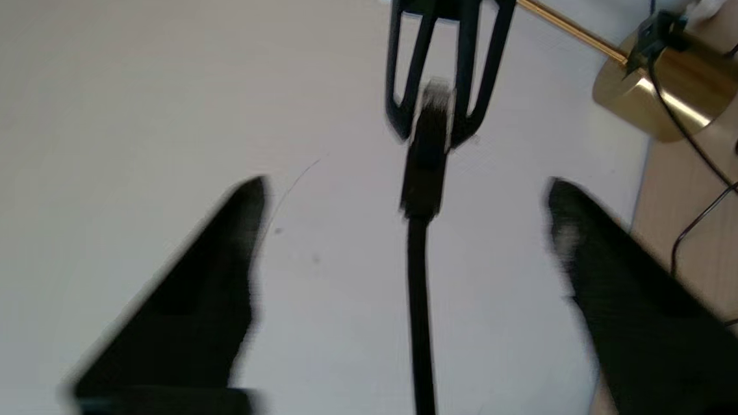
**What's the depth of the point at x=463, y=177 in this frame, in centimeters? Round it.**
~51 centimeters

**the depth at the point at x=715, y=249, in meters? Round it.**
~0.42 meters

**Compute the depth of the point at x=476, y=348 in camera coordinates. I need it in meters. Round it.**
~0.45 meters

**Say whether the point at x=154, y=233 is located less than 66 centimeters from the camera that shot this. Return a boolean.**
true

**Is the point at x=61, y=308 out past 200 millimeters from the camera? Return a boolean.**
true

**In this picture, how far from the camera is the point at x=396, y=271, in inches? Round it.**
~18 inches

